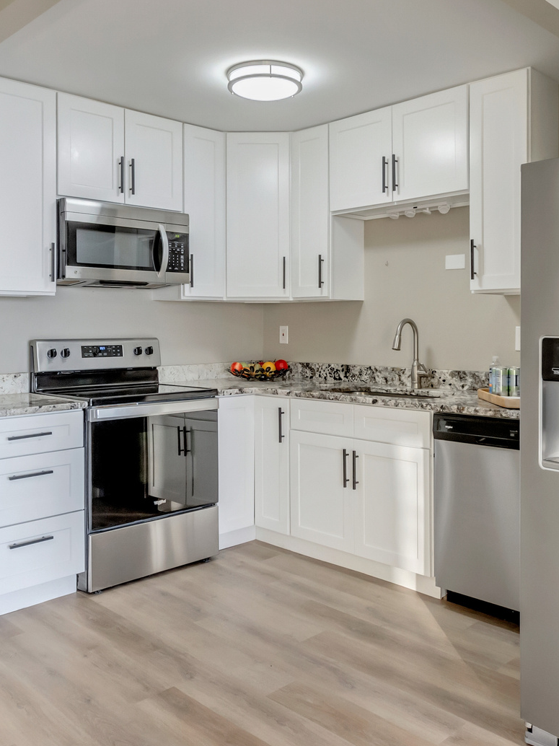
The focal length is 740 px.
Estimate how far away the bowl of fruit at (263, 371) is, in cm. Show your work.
Edge pixels: (229, 372), (290, 368)
Actual size ~ 38.7 cm
Apparent size = sqrt((290 - 229)**2 + (372 - 368)**2) = 61 px
Depth = focal length * actual size / apparent size = 740 * 38.7 / 61 = 469.5 cm
